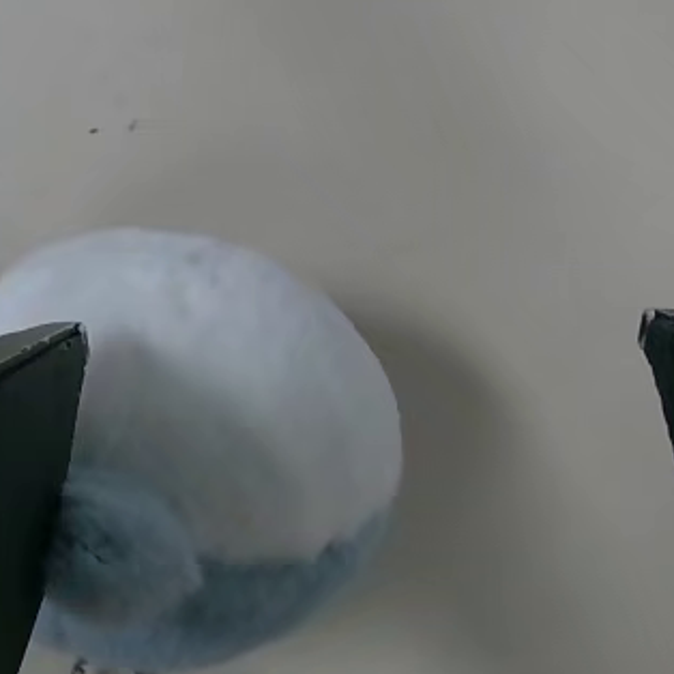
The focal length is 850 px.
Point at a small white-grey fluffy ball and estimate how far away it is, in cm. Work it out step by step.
Position in the image: (181, 449)
Edge pixels: (130, 227), (252, 648)
Size in the image = sqrt((252 - 130)**2 + (648 - 227)**2) = 438 px
Actual size ~ 5.8 cm
Depth = focal length * actual size / size in the image = 850 * 5.8 / 438 = 11.3 cm
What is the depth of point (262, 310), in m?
0.118
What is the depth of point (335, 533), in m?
0.116
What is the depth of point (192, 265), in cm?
12.0
